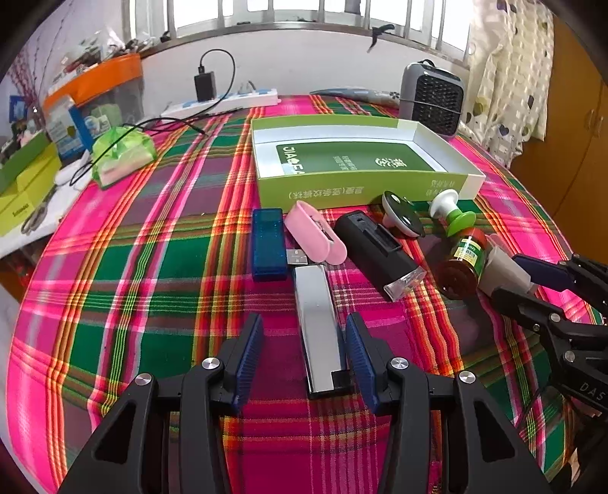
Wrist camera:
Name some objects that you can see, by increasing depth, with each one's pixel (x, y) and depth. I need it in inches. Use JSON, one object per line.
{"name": "silver rectangular box", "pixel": [327, 372], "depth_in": 4.1}
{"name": "brown glass bottle", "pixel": [458, 277], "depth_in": 4.9}
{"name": "pink plastic clip", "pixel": [314, 235], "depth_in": 5.6}
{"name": "black oval object", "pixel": [400, 213], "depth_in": 6.2}
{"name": "green white suction cup", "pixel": [444, 205], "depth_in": 6.5}
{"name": "green cardboard box", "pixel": [323, 161], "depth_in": 9.3}
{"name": "gray portable heater", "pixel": [432, 96], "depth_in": 10.4}
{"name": "white power strip", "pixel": [259, 97], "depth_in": 15.1}

